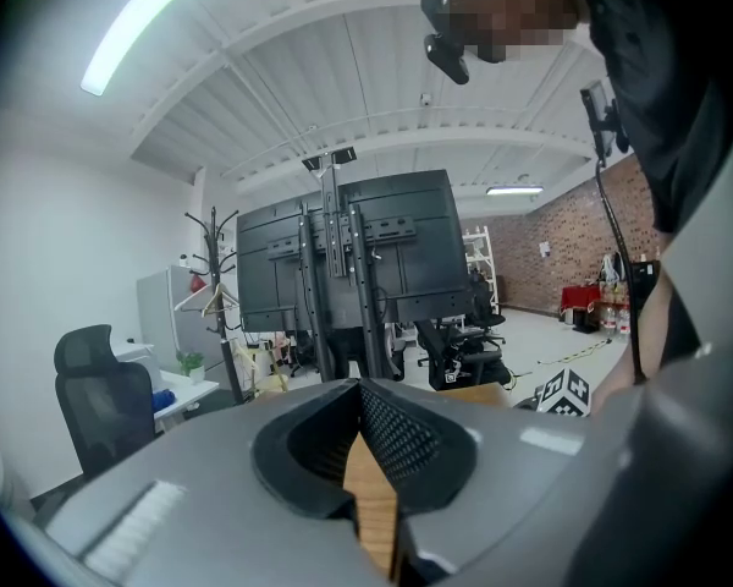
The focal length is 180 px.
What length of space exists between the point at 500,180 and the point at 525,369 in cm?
326.9

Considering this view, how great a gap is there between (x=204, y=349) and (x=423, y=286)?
5.336ft

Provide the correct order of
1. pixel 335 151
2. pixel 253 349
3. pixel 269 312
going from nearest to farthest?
pixel 335 151 < pixel 269 312 < pixel 253 349

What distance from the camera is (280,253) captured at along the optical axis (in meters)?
0.76

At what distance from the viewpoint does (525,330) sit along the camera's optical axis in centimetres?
271.8

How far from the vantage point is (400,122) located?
1547mm

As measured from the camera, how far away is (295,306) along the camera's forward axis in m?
0.81

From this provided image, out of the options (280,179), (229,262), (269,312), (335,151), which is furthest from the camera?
(280,179)

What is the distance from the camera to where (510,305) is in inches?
159.23

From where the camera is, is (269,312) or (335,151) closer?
(335,151)

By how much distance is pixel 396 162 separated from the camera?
88.71 inches

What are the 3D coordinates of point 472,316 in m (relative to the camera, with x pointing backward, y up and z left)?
(-2.475, -0.331, -1.540)

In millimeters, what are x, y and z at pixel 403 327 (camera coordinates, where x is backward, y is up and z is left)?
(-3424, -638, -706)

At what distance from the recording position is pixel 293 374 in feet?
8.17

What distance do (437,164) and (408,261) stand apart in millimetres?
2570

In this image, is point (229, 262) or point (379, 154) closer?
point (229, 262)

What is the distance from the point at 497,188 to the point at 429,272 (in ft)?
9.40

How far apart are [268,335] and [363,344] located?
0.97m

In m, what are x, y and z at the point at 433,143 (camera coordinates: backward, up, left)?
(-1.677, 1.689, -0.763)

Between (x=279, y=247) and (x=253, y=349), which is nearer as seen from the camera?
(x=279, y=247)

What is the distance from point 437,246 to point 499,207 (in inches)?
149.50

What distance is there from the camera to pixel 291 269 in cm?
82.5

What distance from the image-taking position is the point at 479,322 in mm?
2387
